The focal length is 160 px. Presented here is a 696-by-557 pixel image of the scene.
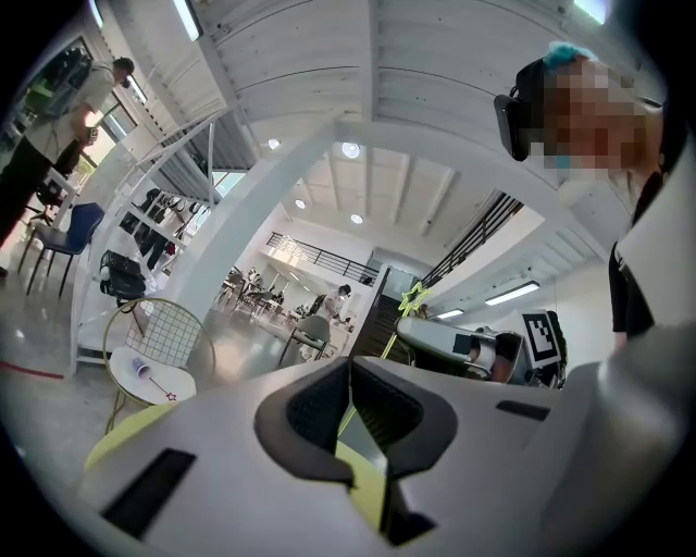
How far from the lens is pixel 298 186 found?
665.0 cm

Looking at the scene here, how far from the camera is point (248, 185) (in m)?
0.86

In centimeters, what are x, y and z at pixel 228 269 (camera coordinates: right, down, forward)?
(-73.7, -5.2, 88.9)

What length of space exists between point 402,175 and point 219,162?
17.538 ft

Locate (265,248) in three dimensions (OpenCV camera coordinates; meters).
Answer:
(-3.608, -1.280, 6.744)

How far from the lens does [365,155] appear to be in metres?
4.67

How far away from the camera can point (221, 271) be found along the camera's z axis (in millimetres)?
845

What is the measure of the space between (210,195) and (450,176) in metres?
5.79

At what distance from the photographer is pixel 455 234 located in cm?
590.0

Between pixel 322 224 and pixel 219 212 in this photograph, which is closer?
pixel 219 212

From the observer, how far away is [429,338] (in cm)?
15.0

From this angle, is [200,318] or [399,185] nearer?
[200,318]

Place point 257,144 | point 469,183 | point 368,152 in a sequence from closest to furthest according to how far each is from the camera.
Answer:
1. point 257,144
2. point 469,183
3. point 368,152

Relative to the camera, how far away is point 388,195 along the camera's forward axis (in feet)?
19.48

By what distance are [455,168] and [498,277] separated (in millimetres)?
2246

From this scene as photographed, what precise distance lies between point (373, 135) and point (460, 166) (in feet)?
2.69

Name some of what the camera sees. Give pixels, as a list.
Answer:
- star [412, 298]

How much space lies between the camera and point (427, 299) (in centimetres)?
411.0
